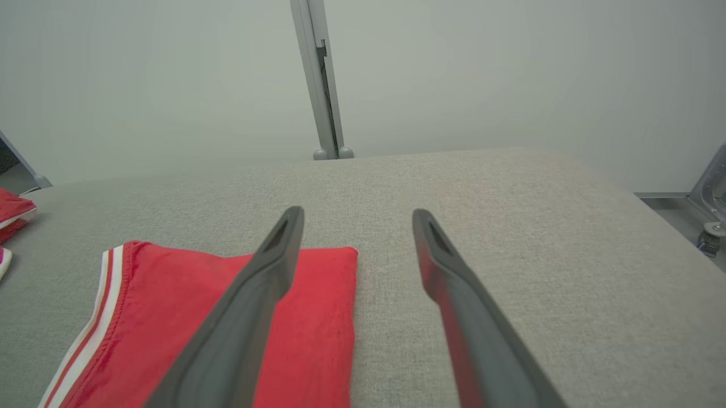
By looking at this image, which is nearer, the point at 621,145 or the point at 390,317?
the point at 390,317

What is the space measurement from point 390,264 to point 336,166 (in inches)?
8.54

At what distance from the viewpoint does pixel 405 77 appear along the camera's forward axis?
620 mm

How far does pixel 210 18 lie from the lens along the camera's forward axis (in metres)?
0.57

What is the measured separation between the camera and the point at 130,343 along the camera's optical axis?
0.19 meters

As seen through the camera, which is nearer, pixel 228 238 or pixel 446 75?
pixel 228 238

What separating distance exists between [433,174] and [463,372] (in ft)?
1.10

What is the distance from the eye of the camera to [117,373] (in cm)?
17.9

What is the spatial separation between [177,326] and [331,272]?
118 millimetres

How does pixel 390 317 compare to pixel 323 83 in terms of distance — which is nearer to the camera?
pixel 390 317

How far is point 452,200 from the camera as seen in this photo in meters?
0.33

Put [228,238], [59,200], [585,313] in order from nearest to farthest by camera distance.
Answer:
[585,313], [228,238], [59,200]

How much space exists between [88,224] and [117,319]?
9.90 inches

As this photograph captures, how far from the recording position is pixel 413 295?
230 millimetres

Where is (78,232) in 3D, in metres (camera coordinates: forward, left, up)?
(0.351, 0.373, -0.043)

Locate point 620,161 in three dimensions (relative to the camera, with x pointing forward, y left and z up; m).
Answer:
(0.680, -0.657, 0.098)

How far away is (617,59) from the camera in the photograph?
0.55m

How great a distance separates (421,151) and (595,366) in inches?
23.61

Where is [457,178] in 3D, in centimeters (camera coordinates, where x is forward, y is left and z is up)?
(36.4, -12.6, 2.9)

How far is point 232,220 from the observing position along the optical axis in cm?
33.2

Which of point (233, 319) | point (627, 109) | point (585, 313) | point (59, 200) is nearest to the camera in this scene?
point (233, 319)

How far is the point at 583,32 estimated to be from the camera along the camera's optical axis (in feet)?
1.75

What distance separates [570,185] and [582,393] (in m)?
0.25
